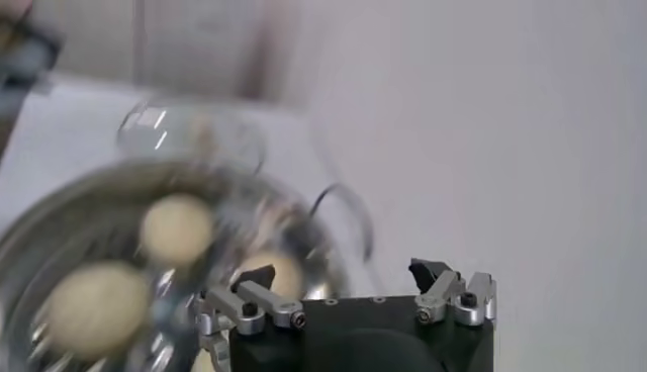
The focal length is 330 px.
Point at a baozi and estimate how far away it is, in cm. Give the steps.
Pixel: (176, 227)
Edges: (161, 262), (194, 197)
Apparent span = √((194 - 161)² + (262 - 197)²) = 73 px
Actual span ≈ 8.5 cm
Depth = focal length × actual span / apparent span = 330 × 8.5 / 73 = 38.4 cm
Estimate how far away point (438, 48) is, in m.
0.54
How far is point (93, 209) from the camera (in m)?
0.34
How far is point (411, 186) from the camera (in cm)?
57.0
